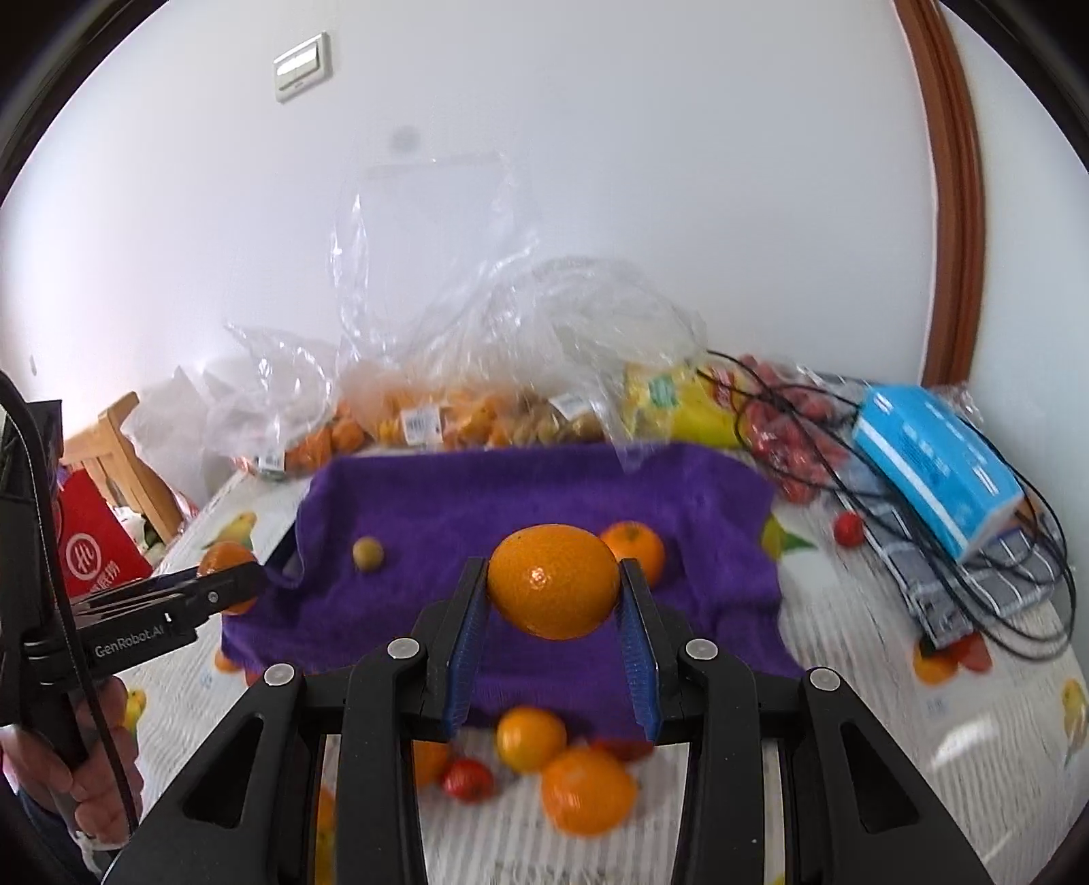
If y increases upward from the bottom of the image, is the y of the small round fruit seen at 531,736 minus the y of the smaller oval orange mandarin seen at 553,578 positive or negative?

negative

Turn the image a quarter turn counterclockwise. Which of the smaller oval orange mandarin seen at 553,578 or the small round fruit seen at 531,736 would then be further right?

the small round fruit

Suppose the smaller oval orange mandarin seen at 553,578 and the small round fruit seen at 531,736 were shifted, keeping their distances from the camera, so it looked straight through both. Which would be at the back, the smaller oval orange mandarin seen at 553,578 or the small round fruit seen at 531,736?

the small round fruit

